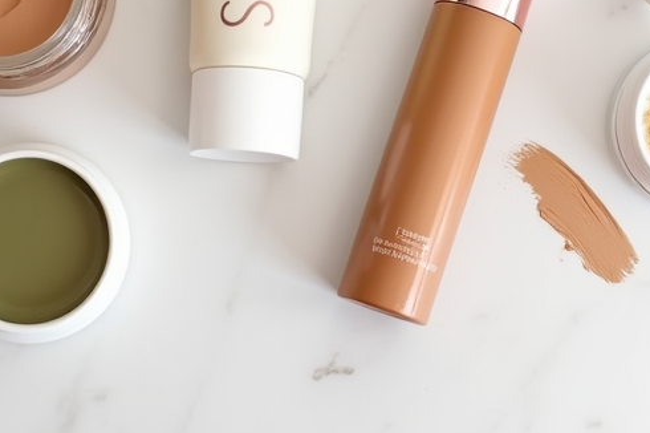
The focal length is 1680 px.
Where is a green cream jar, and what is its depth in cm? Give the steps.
Pixel: (31, 243)
Opposite edges: (24, 343), (39, 145)
Size in the image = sqrt((39 - 24)^2 + (343 - 145)^2) = 199 px
True size: about 5.6 cm
Depth = focal length * true size / size in the image = 1680 * 5.6 / 199 = 47.3 cm
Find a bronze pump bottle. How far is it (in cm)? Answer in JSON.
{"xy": [453, 96], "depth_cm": 46.6}
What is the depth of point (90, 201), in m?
0.47
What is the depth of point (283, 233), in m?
0.48
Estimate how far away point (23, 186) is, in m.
0.47
